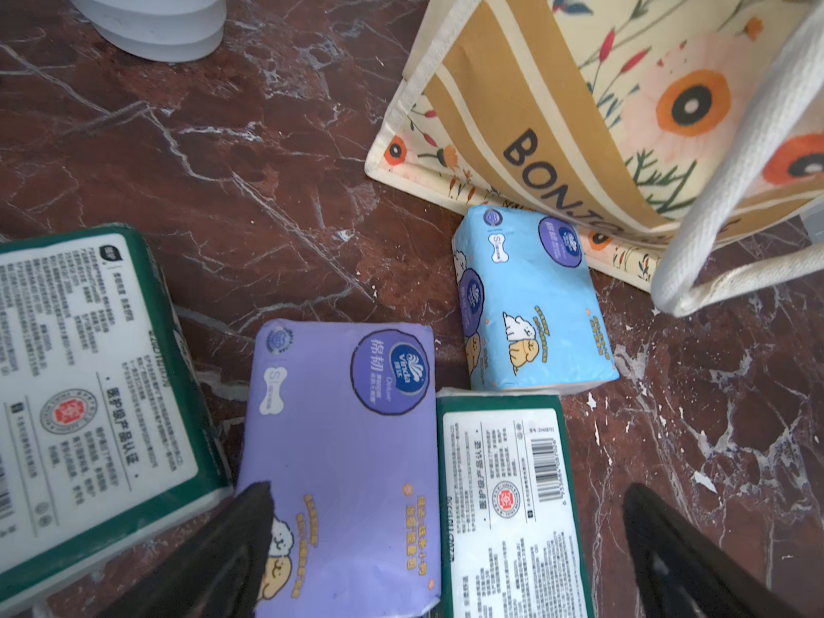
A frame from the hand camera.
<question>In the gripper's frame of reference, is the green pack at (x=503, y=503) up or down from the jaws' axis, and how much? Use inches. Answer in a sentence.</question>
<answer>It's 3.5 inches down.</answer>
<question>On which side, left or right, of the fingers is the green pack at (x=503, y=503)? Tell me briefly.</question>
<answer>Right, as far as I can tell.</answer>
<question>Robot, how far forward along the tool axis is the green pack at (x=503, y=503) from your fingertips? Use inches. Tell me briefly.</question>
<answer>Around 2.5 inches to go.</answer>
